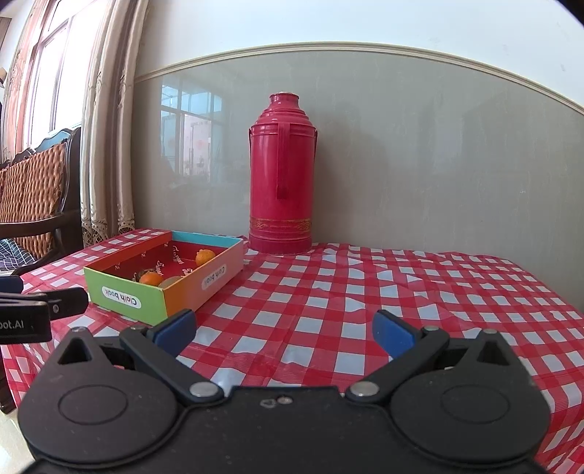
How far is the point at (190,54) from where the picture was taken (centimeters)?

67.2

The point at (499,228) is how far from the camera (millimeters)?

581

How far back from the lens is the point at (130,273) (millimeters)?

414

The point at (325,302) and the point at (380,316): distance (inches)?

10.7

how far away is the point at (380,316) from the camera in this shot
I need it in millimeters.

120

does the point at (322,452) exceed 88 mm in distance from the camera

no

